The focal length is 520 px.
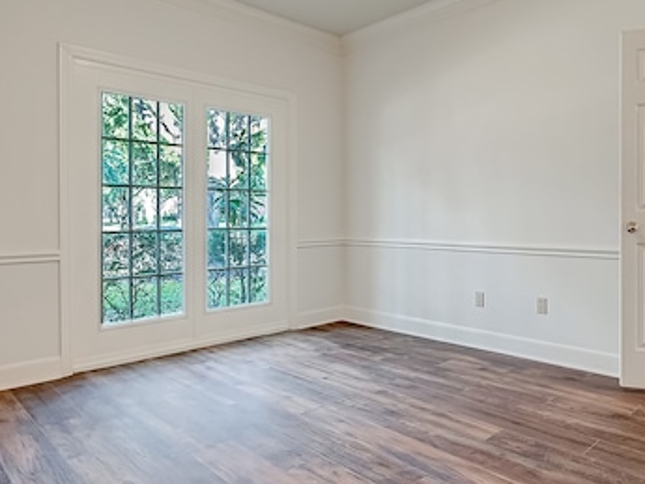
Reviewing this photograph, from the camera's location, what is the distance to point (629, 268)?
291 cm

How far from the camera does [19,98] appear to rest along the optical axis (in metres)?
3.53

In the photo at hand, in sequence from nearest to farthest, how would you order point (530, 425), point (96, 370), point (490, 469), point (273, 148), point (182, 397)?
point (490, 469)
point (530, 425)
point (182, 397)
point (96, 370)
point (273, 148)

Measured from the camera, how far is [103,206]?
153 inches

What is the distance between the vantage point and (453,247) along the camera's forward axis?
4226mm

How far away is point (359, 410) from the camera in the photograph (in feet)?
9.27

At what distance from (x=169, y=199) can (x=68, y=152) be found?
740 mm

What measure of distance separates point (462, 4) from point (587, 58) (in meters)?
1.18

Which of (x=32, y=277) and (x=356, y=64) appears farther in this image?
(x=356, y=64)

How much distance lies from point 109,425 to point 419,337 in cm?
252

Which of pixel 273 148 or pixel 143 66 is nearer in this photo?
pixel 143 66

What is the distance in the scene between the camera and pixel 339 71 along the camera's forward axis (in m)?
5.24

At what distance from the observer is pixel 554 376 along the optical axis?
3.22 meters

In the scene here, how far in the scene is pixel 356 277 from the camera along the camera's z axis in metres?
5.18

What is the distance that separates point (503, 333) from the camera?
3.84m

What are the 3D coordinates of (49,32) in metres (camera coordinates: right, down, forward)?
(-1.72, -1.35, 3.63)

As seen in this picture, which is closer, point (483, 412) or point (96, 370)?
point (483, 412)

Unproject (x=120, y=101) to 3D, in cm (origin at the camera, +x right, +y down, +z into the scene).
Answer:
(-140, -100, 395)

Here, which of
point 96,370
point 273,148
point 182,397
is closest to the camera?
point 182,397

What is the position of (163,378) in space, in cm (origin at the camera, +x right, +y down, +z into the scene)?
(-99, 88, 355)

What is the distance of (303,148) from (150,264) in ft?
5.77

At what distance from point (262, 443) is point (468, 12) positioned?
3.47 m

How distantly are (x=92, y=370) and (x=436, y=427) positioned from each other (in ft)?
8.02
